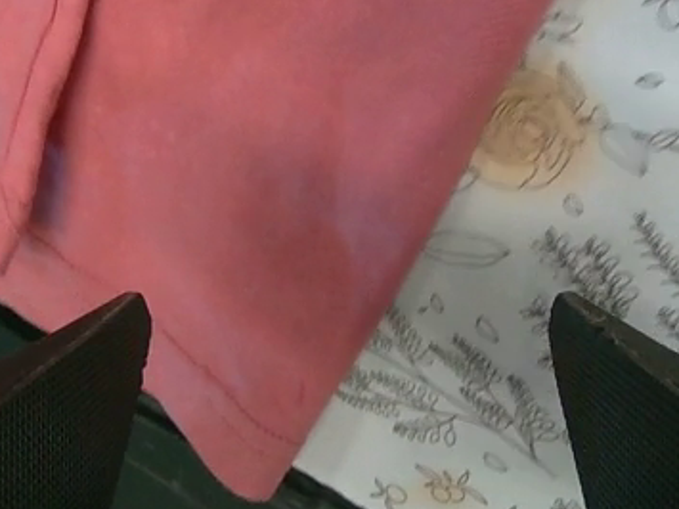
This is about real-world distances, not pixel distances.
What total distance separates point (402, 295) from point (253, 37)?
0.231 ft

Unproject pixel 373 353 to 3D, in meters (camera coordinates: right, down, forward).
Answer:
(0.009, 0.025, 0.192)

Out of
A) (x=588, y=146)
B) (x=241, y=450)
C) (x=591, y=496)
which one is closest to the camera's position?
(x=591, y=496)

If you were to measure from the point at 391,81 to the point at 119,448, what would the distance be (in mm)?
93

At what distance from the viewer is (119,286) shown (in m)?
0.215

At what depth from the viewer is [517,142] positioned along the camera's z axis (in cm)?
15.9

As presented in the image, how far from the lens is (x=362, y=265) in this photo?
182mm

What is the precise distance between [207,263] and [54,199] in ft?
0.164

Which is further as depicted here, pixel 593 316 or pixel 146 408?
pixel 146 408

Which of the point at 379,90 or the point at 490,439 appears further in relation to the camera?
the point at 490,439

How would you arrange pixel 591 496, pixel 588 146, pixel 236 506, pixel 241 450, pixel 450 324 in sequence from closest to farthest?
pixel 591 496, pixel 588 146, pixel 450 324, pixel 241 450, pixel 236 506

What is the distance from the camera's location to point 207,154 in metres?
0.188

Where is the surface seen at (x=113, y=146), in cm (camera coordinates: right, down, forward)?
(-5.9, -2.9, 19.8)

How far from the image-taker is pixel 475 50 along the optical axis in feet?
0.508

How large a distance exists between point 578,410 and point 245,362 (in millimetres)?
95

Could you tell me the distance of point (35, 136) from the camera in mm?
200

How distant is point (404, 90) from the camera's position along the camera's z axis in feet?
0.536

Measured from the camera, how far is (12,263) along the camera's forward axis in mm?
226

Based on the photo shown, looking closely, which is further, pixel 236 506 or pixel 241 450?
pixel 236 506

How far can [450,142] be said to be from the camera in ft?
0.538

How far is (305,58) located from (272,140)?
22mm

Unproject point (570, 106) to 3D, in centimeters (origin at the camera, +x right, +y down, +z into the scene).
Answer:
(4.8, -3.1, 15.2)

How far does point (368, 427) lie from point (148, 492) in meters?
0.086
